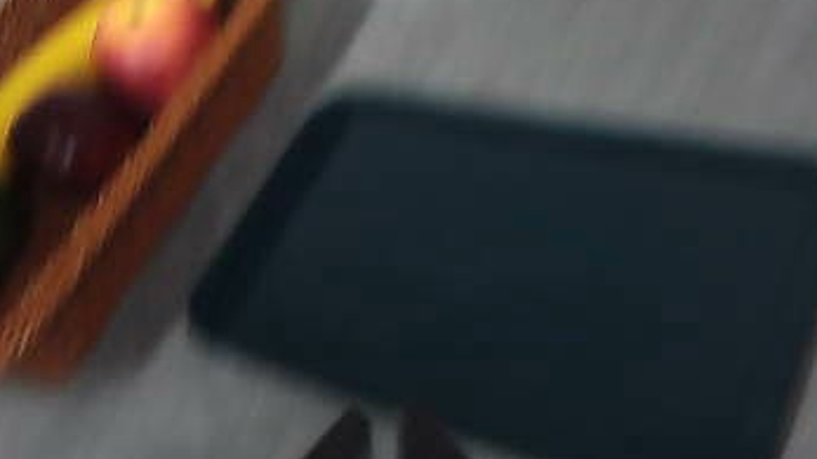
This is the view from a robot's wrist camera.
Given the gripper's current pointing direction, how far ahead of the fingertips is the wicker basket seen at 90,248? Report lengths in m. 0.328
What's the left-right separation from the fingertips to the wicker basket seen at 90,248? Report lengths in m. left 0.129
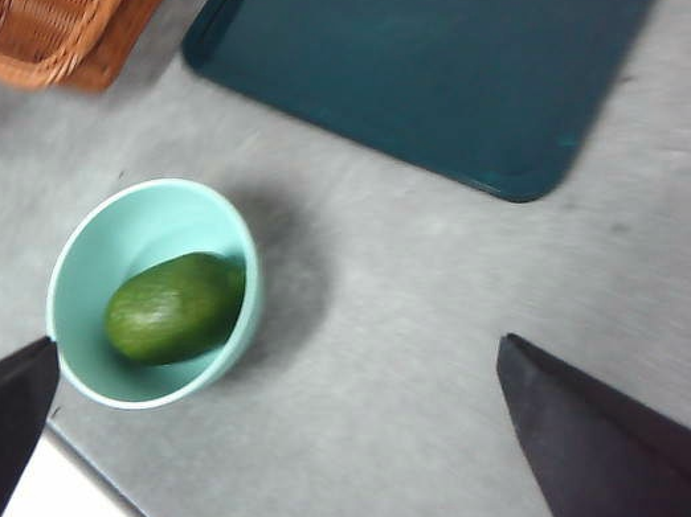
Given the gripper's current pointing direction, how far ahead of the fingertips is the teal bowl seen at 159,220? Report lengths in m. 0.217
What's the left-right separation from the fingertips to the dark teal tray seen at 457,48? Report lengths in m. right 0.106
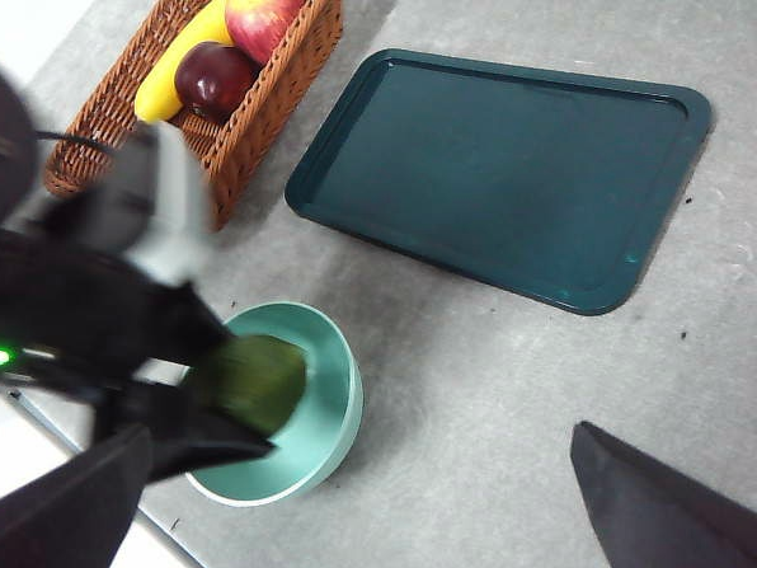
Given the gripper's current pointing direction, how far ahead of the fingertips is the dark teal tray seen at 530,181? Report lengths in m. 0.278
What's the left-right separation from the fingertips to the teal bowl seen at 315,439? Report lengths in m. left 0.028
